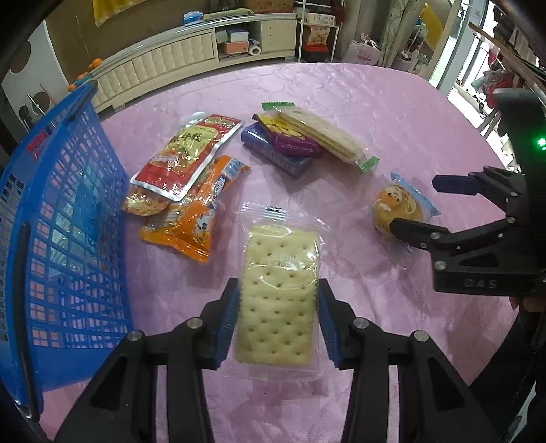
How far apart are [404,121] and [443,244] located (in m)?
0.270

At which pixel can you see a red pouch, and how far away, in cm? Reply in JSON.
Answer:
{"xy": [186, 153], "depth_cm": 19.7}

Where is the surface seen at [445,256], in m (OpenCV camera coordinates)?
(0.099, 0.016, 0.091)

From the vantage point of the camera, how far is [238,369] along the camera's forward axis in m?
0.128

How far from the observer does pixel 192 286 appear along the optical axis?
0.154m

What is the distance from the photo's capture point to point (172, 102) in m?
0.267

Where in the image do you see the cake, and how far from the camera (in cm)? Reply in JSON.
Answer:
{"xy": [399, 208], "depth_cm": 16.2}

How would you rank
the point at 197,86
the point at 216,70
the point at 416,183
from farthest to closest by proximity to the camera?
the point at 216,70 → the point at 197,86 → the point at 416,183

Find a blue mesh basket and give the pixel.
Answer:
(51, 238)

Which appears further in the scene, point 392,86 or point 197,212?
point 392,86

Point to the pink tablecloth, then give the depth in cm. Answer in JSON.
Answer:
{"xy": [392, 112], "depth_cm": 26.8}

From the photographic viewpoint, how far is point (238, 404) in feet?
0.376

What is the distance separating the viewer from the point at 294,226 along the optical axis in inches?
4.83

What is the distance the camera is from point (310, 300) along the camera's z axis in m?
0.106

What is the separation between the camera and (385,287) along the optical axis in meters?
0.156

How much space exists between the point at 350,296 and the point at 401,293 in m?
0.050

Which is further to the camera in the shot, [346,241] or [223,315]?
[346,241]

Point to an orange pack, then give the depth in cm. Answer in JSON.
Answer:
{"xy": [194, 218], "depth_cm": 14.5}

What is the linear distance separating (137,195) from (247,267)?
0.153 meters

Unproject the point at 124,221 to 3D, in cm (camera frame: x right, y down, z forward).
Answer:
(-15.2, -0.7, 16.9)

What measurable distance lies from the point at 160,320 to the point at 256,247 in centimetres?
10.8

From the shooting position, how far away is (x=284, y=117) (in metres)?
0.201
